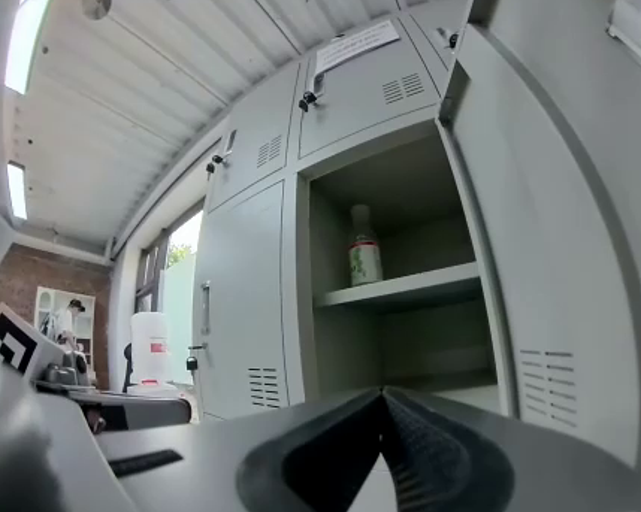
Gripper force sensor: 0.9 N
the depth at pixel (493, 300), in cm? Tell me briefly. I'd estimate 17.4 centimeters.
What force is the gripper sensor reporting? 0.9 N
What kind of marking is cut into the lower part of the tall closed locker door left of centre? Rows of short horizontal slots
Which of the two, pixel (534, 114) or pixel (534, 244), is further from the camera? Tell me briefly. Pixel (534, 244) lies farther out.
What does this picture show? A wide-angle view past a dark gripper shows grey metal lockers, one of them open with a bottle on its shelf, in a room with a white ceiling and a person in the background.
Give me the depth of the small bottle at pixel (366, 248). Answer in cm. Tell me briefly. Looks like 44.2 centimeters.
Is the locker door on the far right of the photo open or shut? Open
